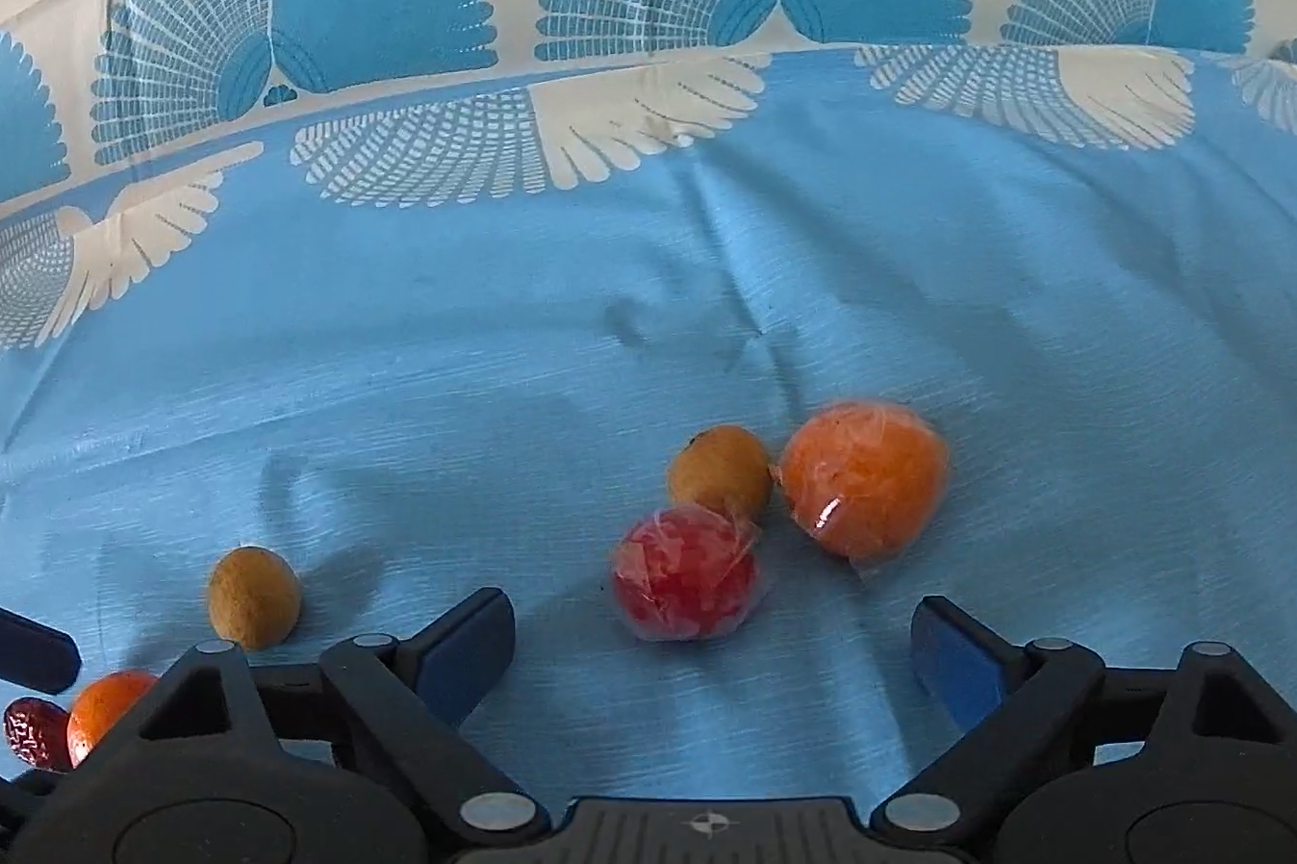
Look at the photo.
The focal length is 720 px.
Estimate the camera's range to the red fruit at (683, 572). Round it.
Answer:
14 centimeters
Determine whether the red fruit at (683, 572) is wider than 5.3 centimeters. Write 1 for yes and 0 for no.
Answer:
0
